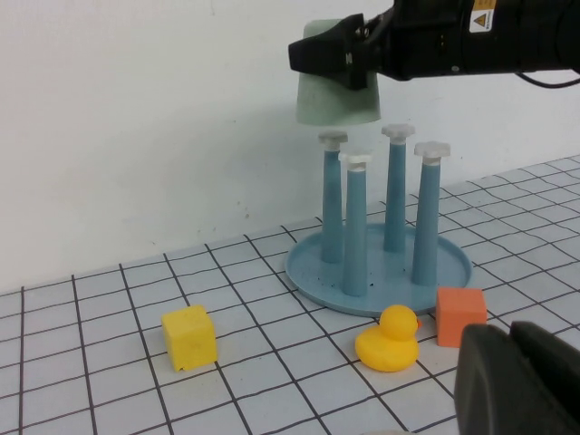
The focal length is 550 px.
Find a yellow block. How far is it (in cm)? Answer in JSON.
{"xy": [188, 326], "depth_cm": 42.5}
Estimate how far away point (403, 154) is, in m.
0.554
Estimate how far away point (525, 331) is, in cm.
10.5
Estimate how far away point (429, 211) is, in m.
0.506
